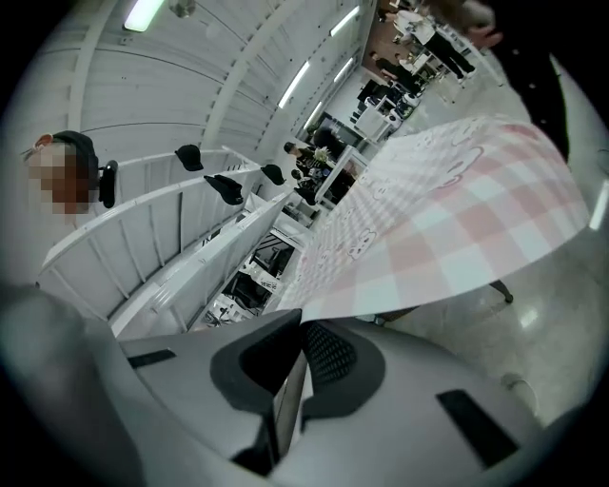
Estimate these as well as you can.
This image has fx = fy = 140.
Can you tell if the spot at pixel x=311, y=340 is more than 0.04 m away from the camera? yes
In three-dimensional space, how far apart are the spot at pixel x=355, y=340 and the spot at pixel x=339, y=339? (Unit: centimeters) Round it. 1 cm
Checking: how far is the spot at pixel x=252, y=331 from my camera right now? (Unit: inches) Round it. 3 in
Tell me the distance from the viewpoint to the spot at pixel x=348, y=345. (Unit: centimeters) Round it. 6 cm
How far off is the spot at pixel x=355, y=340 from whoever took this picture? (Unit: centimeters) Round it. 7 cm
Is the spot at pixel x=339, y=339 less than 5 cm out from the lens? no
